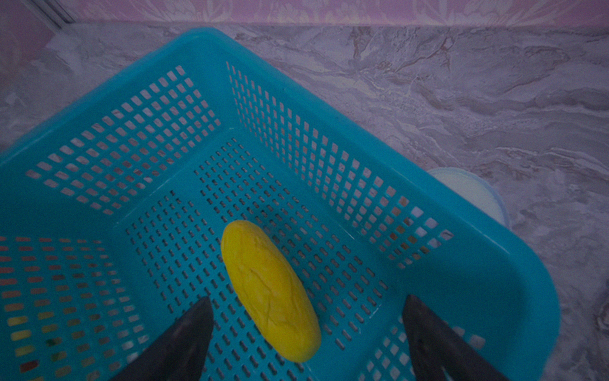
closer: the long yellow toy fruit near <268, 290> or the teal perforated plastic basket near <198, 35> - The long yellow toy fruit.
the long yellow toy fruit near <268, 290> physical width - 4.7 centimeters.
